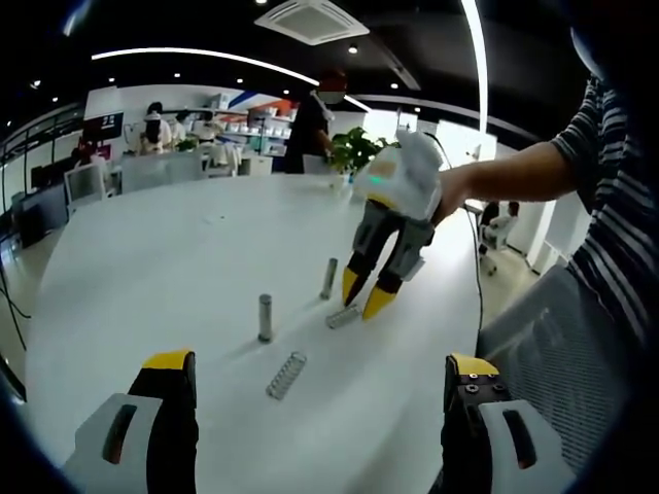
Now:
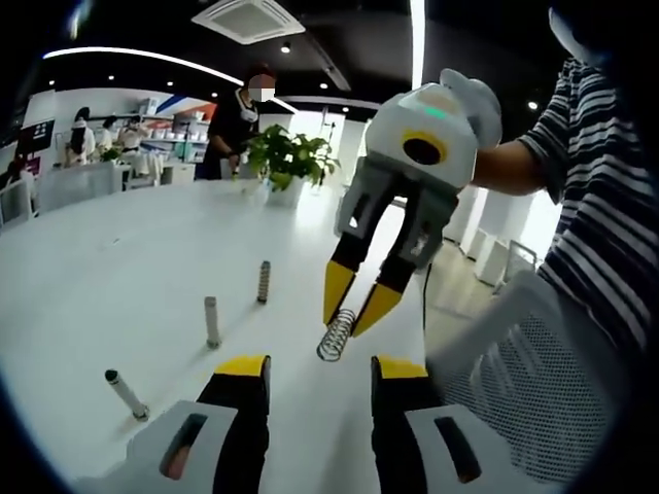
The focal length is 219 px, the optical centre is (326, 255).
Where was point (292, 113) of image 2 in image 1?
[366, 111]
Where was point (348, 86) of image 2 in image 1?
[418, 86]
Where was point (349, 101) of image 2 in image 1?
[420, 101]
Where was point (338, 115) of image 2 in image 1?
[411, 116]
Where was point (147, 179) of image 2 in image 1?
[225, 169]
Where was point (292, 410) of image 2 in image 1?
[380, 346]
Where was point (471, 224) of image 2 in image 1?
[538, 236]
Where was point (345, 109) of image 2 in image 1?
[417, 109]
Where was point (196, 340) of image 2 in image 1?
[309, 294]
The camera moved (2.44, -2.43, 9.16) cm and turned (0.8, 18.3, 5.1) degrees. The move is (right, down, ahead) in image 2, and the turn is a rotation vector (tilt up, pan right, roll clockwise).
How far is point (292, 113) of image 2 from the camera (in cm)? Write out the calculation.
Same point in image 1: (366, 111)
Lens distortion: too large to triangulate
Depth ≈ 501.2 cm
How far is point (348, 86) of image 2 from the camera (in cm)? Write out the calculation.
Same point in image 1: (418, 86)
Lens distortion: too large to triangulate
Depth ≈ 374.5 cm
